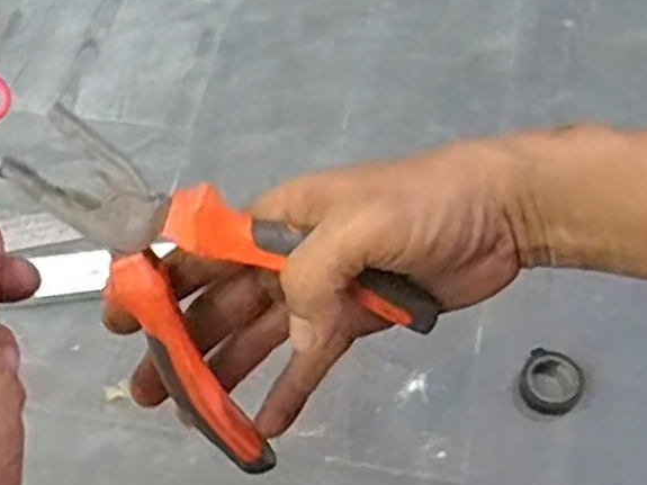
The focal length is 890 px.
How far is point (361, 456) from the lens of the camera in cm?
69.4

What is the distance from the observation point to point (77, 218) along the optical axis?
332 mm

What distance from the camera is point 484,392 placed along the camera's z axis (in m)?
0.726

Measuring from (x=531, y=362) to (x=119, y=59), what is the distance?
1.719ft

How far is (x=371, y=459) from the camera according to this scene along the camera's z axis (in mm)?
692

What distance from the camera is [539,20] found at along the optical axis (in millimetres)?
919

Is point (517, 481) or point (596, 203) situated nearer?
point (596, 203)

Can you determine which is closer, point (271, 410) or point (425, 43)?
point (271, 410)

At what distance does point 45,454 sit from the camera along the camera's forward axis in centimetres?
74.5

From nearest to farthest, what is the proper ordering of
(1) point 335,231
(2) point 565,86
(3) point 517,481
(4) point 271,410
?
(1) point 335,231 < (4) point 271,410 < (3) point 517,481 < (2) point 565,86

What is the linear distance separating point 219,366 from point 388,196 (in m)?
0.112

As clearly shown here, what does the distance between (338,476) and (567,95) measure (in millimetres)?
440

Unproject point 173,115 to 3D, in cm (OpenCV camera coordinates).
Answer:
(-14.9, -12.7, 88.0)

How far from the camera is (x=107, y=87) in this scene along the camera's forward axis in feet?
2.989

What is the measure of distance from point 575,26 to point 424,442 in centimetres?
46.7

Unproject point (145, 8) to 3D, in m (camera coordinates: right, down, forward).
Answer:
(-0.194, -0.255, 0.962)

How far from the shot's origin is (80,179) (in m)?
0.836

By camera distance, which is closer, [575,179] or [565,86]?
[575,179]

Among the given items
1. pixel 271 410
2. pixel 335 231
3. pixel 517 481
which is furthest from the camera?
pixel 517 481

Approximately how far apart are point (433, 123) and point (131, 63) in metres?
0.322

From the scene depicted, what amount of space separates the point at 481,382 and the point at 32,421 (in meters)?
0.382

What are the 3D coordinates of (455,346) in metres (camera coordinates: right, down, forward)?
(0.110, 0.086, 0.743)

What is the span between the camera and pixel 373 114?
2.874 feet
